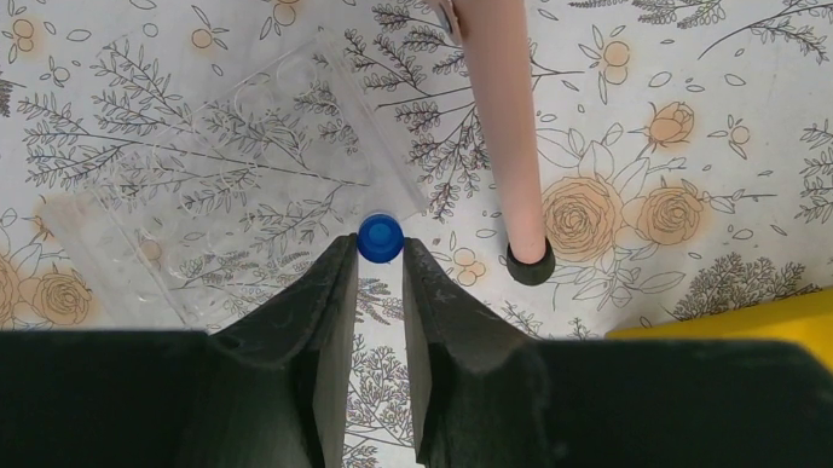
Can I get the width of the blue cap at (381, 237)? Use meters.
0.013 meters
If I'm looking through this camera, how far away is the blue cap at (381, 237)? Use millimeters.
144 millimeters
